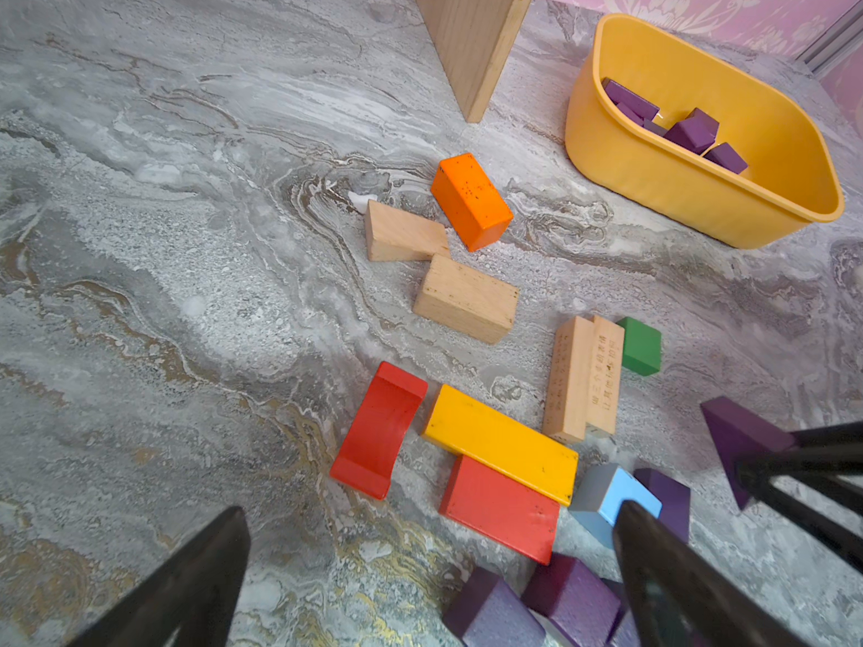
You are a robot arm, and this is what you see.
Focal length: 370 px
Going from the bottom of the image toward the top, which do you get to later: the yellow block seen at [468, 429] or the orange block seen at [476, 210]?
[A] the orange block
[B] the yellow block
A
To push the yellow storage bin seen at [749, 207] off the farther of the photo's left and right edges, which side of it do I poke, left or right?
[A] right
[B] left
A
